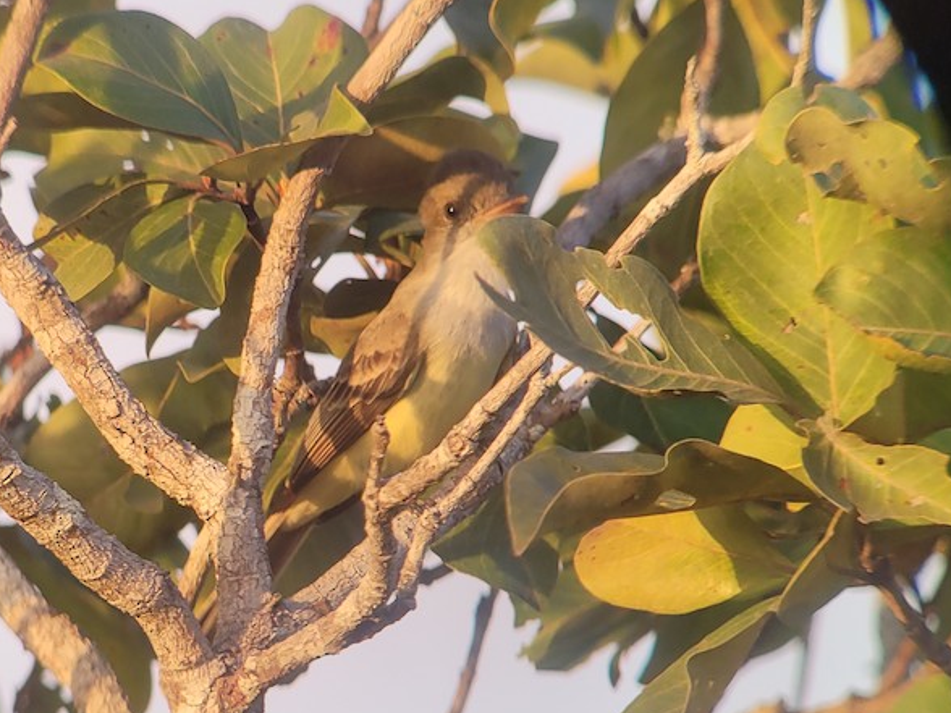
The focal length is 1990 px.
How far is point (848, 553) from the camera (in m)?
0.46
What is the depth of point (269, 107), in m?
0.49
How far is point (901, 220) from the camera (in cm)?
43.4
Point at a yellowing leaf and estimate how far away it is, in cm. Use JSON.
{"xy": [680, 561], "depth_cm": 46.6}
